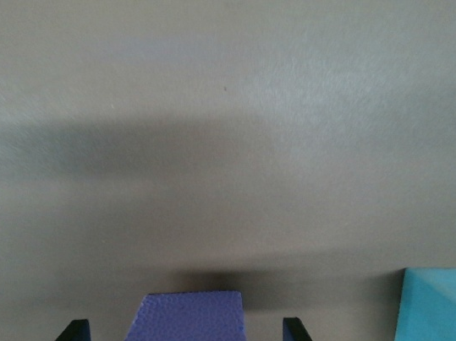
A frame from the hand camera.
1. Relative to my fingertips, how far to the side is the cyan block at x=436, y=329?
0.124 meters to the right
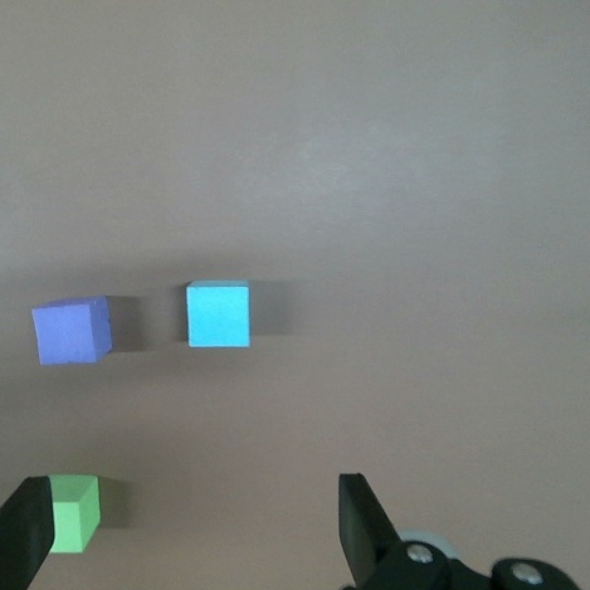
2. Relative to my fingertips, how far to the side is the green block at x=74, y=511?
0.150 meters to the left
